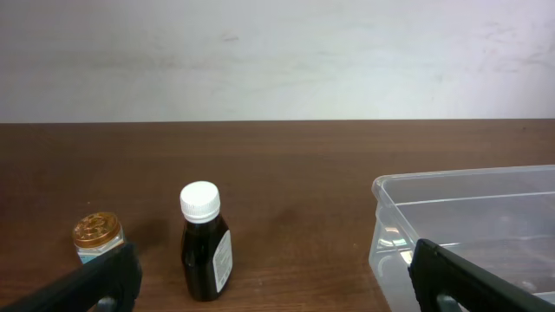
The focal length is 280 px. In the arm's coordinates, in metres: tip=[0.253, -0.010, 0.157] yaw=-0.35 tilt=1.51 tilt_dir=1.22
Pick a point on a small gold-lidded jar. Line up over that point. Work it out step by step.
Small gold-lidded jar: at (97, 236)
Spot straight below the gripper: below the picture
Error right in the picture ≈ -0.161 m
Error up in the picture ≈ 0.120 m
Picture right, in the arm's axes = (cos(yaw), sin(yaw)) = (cos(-0.35), sin(-0.35)) = (0.939, -0.343)
Picture up, in the arm's axes = (-sin(yaw), cos(yaw)) = (0.343, 0.939)
Move = error right · picture right + error up · picture up = -0.161 · (0.939, -0.343) + 0.120 · (0.343, 0.939) = (-0.110, 0.168) m
New position = tip + move = (0.253, -0.010) + (-0.110, 0.168) = (0.143, 0.158) m
Distance to move = √((-0.110)² + 0.168²) = 0.201 m
Lined up to begin with (within 0.02 m)? 0.201 ≥ 0.02, so no
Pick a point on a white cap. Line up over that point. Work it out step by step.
White cap: at (200, 201)
Spot straight below the gripper: below the picture
Error right in the picture ≈ -0.055 m
Error up in the picture ≈ 0.101 m
Picture right, in the arm's axes = (cos(yaw), sin(yaw)) = (cos(-0.35), sin(-0.35)) = (0.939, -0.343)
Picture up, in the arm's axes = (-sin(yaw), cos(yaw)) = (0.343, 0.939)
Move = error right · picture right + error up · picture up = -0.055 · (0.939, -0.343) + 0.101 · (0.343, 0.939) = (-0.017, 0.114) m
New position = tip + move = (0.253, -0.010) + (-0.017, 0.114) = (0.236, 0.104) m
Distance to move = √((-0.017)² + 0.114²) = 0.115 m
Lined up to begin with (within 0.02 m)? 0.115 ≥ 0.02, so no
